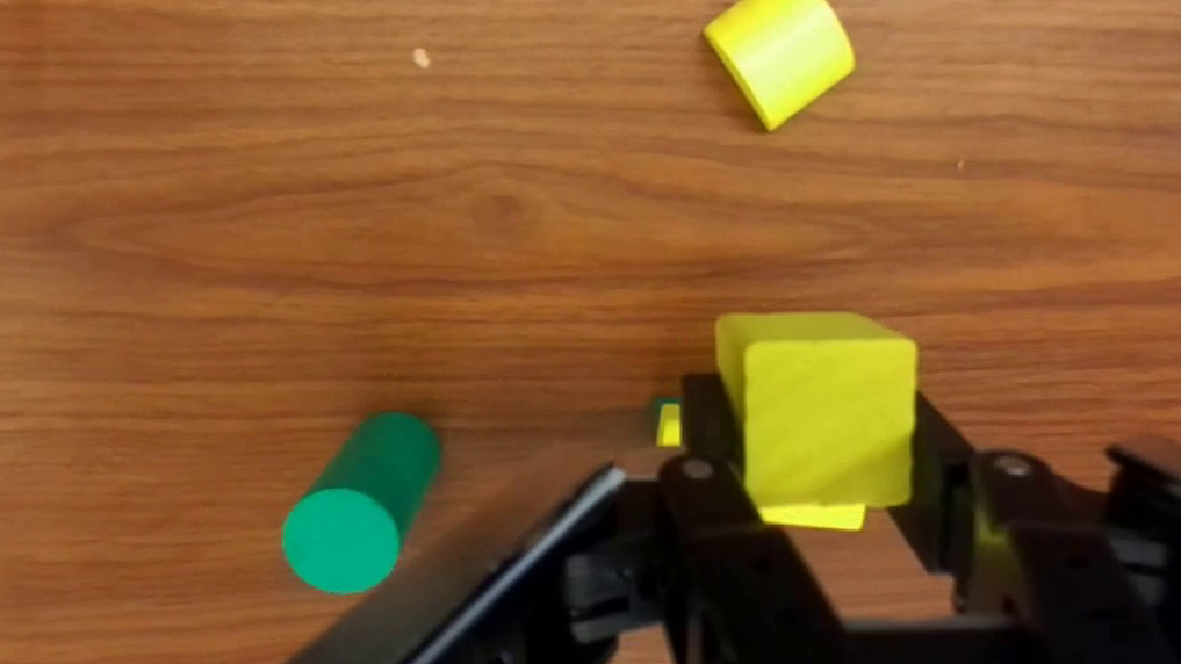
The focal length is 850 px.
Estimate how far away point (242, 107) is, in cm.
25.5
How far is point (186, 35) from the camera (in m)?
0.25
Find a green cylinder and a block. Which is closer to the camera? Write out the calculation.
Green cylinder: pixel (346, 525), depth: about 22.4 cm
Block: pixel (816, 368), depth: about 15.0 cm
Compare the depths: 15.0 < 22.4
Closer to the camera: block
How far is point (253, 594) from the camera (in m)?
0.30
